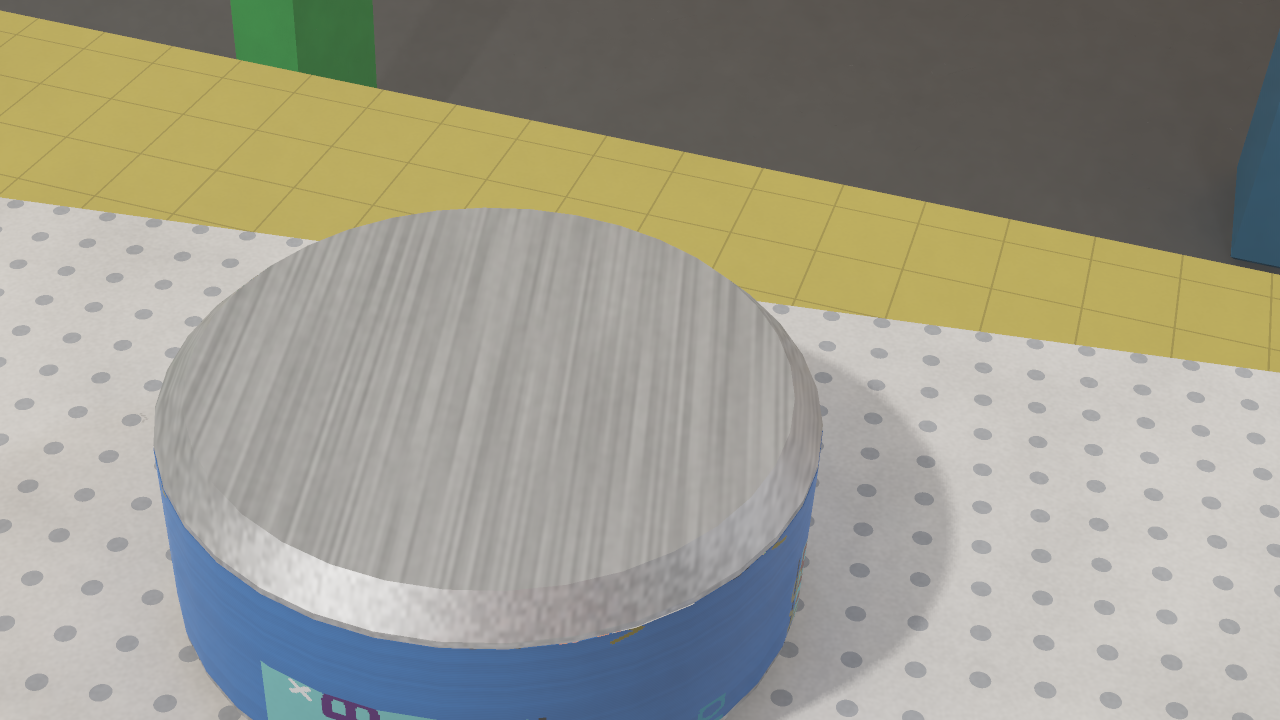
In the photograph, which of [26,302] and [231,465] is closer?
[231,465]

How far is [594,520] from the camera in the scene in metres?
0.198

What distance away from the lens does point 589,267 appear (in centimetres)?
23.8

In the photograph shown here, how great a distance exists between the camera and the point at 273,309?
22.6 cm

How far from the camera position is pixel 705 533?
0.197 meters

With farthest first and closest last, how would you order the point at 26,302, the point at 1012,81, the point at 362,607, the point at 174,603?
the point at 1012,81, the point at 26,302, the point at 174,603, the point at 362,607

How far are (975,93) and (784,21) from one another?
233 millimetres

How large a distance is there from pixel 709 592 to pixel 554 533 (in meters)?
0.019

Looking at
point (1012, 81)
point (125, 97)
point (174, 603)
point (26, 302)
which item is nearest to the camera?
point (174, 603)

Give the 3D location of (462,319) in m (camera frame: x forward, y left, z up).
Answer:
(0.227, 0.023, 0.005)

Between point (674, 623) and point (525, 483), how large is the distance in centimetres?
2.4

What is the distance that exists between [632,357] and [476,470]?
30 millimetres

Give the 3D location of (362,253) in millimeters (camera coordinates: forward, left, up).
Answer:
(238, 38, 15)

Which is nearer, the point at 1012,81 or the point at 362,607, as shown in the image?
the point at 362,607

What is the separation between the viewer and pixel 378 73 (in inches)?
67.35

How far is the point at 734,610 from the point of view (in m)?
0.202

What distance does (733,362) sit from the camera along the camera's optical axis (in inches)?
8.75

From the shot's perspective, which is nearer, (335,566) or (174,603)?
(335,566)

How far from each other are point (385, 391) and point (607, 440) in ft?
0.095

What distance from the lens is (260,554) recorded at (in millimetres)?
193

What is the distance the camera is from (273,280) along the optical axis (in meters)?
0.231

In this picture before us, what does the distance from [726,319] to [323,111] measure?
0.139 m

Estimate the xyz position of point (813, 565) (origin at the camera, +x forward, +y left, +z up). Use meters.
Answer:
(0.243, -0.025, -0.029)
